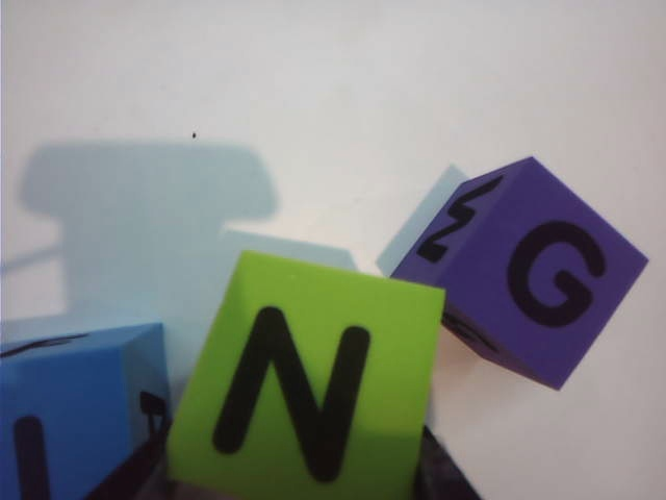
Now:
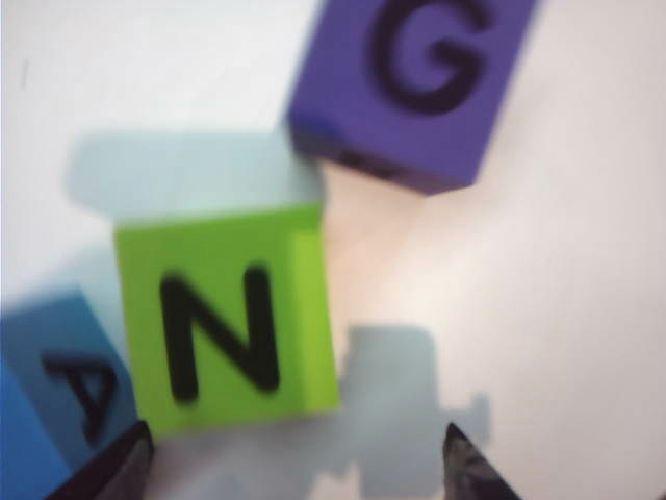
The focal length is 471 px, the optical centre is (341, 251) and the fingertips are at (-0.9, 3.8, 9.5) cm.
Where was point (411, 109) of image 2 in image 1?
[525, 313]
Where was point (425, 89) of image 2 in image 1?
[542, 302]
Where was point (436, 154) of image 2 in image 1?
[535, 356]
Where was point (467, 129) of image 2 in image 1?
[564, 346]
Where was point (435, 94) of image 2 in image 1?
[547, 310]
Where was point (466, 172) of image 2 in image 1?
[555, 378]
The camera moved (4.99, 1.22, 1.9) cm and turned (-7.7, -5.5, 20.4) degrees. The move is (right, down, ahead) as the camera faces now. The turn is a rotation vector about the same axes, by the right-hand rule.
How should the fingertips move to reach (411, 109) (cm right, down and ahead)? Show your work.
Match in image 1: (525, 313)
Lens distortion: small
Corrected for the turn = (525, 313) rotated by (7.7, 5.5, -20.4) degrees = (578, 173)
Shift in x = 578 − 411 = 167 px
Pixels from centre = 578 − 341 = 237 px
Depth = (focal length × move right − pixels from centre × move ahead) / shift = (471 × 4.99 − 237 × 1.9) / 167 = (2350.29 − 450.3) / 167 = 1899.99 / 167 = 11.4 cm
Right of the camera = (x − centre x) × depth / focal length = (411 − 341) × 11.4 / 471 = 1.7 cm
Down from the camera = (y − centre y) × depth / focal length = (109 − 251) × 11.4 / 471 = -3.4 cm
From the fingertips = (right, down, depth) − fingertips = (1.7, -3.4, 11.4) − (-0.9, 3.8, 9.5) = (2.6, -7.2, 1.9) cm
Would closing now pinch that exact spot? no
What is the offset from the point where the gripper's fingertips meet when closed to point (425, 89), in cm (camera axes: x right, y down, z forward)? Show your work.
Match in image 1: (542, 302)
Lens distortion: small
Corrected for the turn = (542, 302) rotated by (7.7, 5.5, -20.4) degrees = (592, 155)
Shift in x = 592 − 425 = 167 px
Pixels from centre = 592 − 341 = 251 px
Depth = (focal length × move right − pixels from centre × move ahead) / shift = (471 × 4.99 − 251 × 1.9) / 167 = (2350.29 − 476.9) / 167 = 1873.39 / 167 = 11.2 cm
Right of the camera = (x − centre x) × depth / focal length = (425 − 341) × 11.2 / 471 = 2.0 cm
Down from the camera = (y − centre y) × depth / focal length = (89 − 251) × 11.2 / 471 = -3.9 cm
From the fingertips = (right, down, depth) − fingertips = (2.0, -3.9, 11.2) − (-0.9, 3.8, 9.5) = (2.9, -7.7, 1.7) cm
Would closing now pinch that exact spot? no
